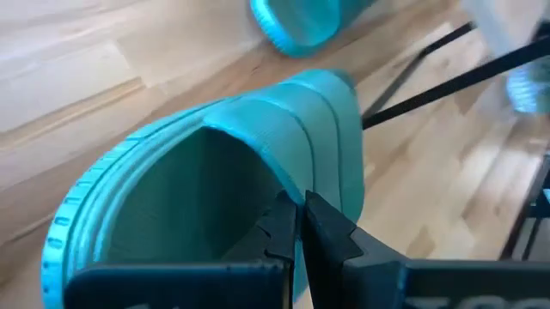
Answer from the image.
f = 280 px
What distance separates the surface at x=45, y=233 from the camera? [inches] 6.6 in
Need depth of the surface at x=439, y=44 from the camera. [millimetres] 396 mm
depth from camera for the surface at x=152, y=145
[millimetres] 105 mm
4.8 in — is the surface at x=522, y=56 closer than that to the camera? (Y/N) N
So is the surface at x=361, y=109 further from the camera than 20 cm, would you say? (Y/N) Y
